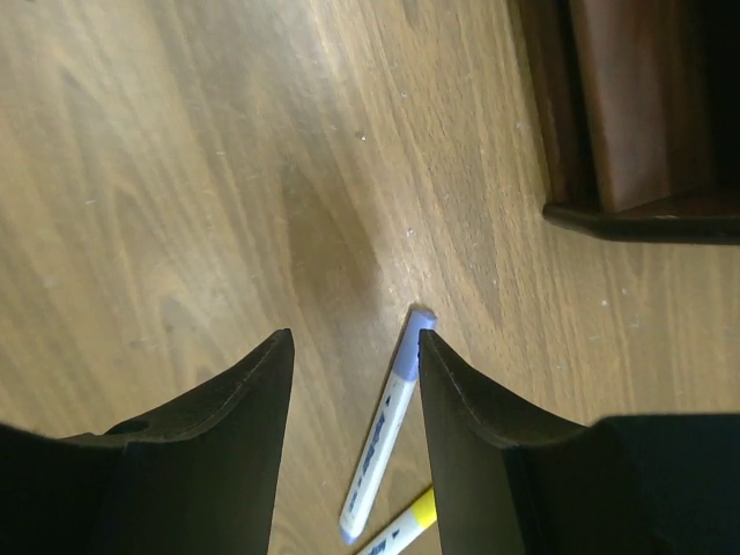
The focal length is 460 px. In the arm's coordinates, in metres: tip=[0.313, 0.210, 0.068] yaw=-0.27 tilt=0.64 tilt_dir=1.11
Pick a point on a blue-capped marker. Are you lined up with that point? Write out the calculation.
Blue-capped marker: pixel (405, 370)
Where the gripper would land, going straight down: (341, 296)
Gap right in the image ≈ 0.027 m
Gap up in the image ≈ -0.035 m
Image right, in the arm's axes = (cos(yaw), sin(yaw)) = (cos(-0.27), sin(-0.27)) = (0.964, -0.267)
Image up, in the arm's axes = (-sin(yaw), cos(yaw)) = (0.267, 0.964)
Move = gap right × image right + gap up × image up = 0.027 × (0.964, -0.267) + (-0.035) × (0.267, 0.964) = (0.017, -0.041) m
Goal = tip + move = (0.313, 0.210) + (0.017, -0.041) = (0.330, 0.169) m
Length of the move = √(0.017² + (-0.041)²) = 0.044 m
Lined up (within 0.02 m)? 0.044 ≥ 0.02, so no
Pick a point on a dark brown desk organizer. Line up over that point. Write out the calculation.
Dark brown desk organizer: pixel (636, 78)
Where the gripper would land, going straight down: (341, 296)
Gap right in the image ≈ 0.095 m
Gap up in the image ≈ 0.082 m
Image right, in the arm's axes = (cos(yaw), sin(yaw)) = (cos(-0.27), sin(-0.27)) = (0.964, -0.267)
Image up, in the arm's axes = (-sin(yaw), cos(yaw)) = (0.267, 0.964)
Move = gap right × image right + gap up × image up = 0.095 × (0.964, -0.267) + 0.082 × (0.267, 0.964) = (0.113, 0.054) m
Goal = tip + move = (0.313, 0.210) + (0.113, 0.054) = (0.426, 0.264) m
Length of the move = √(0.113² + 0.054²) = 0.125 m
Lined up already (within 0.02 m)? 0.125 ≥ 0.02, so no
